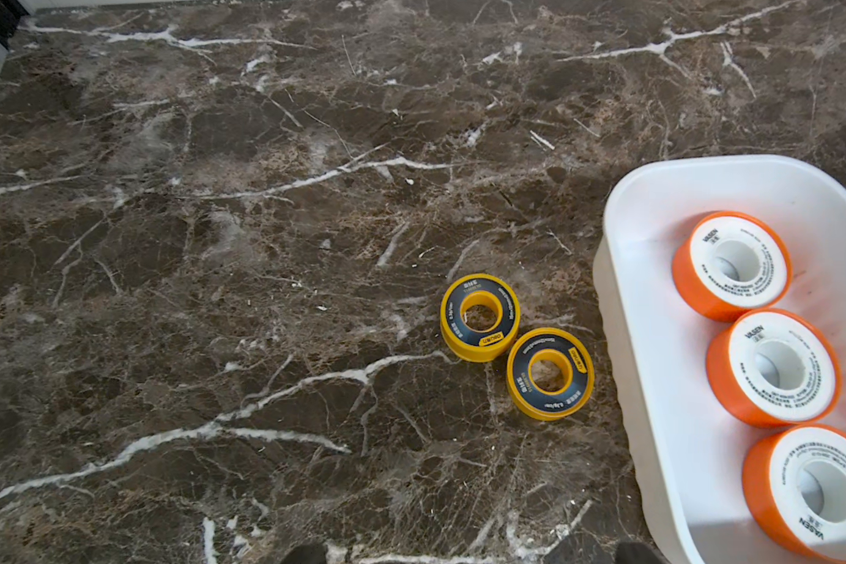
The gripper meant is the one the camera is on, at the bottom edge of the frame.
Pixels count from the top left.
Projected onto the approach axis, the distance from the fingertips to the white storage box at (668,345) comes to 19.0 cm.
The left-right offset of the white storage box at (668,345) with respect to the end effector is 14.0 cm to the right.
